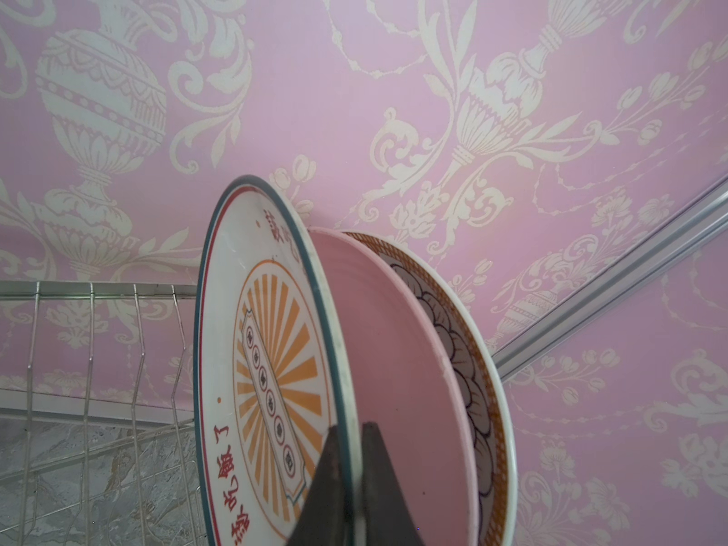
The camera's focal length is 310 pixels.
Operator: Not the pixel distance, the real one: how far is the point at (279, 203) from the point at (194, 505)? Answer in millimetres.
Robot: approximately 476 millimeters
Operator: Need the farther of the point at (276, 92) and the point at (365, 522) from the camera.
Robot: the point at (276, 92)
Operator: Let me know the depth of the point at (631, 57). Answer in millimetres.
Robot: approximately 274 millimeters
Operator: what depth is the point at (279, 203) at
Answer in millimetres.
Robot: approximately 103 millimeters
Operator: Find how much deeper the point at (540, 521) is than the point at (269, 441) in this image. Answer in millimetres.
Robot: approximately 313 millimeters
